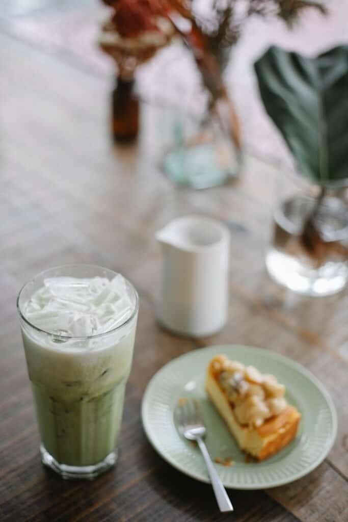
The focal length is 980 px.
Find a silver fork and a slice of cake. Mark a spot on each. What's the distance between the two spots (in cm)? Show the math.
Silver fork: at (198, 433), depth ≈ 79.4 cm
Slice of cake: at (251, 406), depth ≈ 77.1 cm
Difference across the image ≈ 4.8 cm
Depth difference = 79.4 - 77.1 = 2.3 cm
Straight-line distance = sqrt(difference across the image^2 + depth difference^2) = sqrt(4.8^2 + 2.3^2) = 5.3 cm
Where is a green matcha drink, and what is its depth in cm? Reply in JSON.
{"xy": [79, 362], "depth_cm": 69.5}
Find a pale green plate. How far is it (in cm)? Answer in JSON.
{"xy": [216, 429], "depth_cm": 80.7}
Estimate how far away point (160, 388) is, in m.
0.830
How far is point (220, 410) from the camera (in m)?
0.820
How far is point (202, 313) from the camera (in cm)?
91.2
